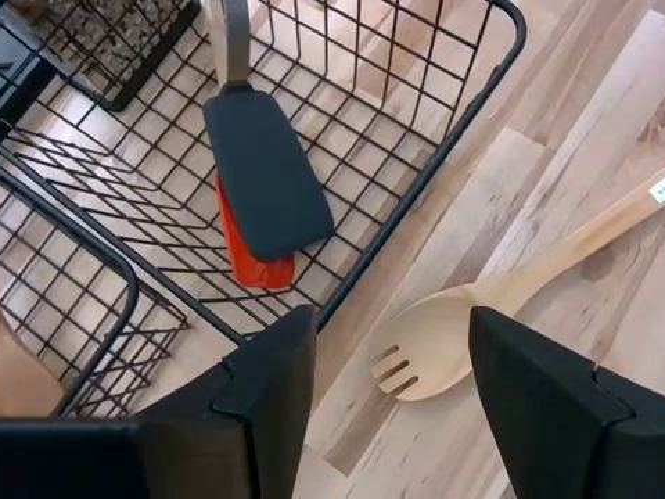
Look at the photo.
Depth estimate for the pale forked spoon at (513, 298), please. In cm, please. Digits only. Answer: 31.4
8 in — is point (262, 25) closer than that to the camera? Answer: no
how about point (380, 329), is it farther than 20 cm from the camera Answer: yes
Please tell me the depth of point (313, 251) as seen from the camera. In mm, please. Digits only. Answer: 345
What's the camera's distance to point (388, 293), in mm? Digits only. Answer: 330
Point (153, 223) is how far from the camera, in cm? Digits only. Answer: 34.5
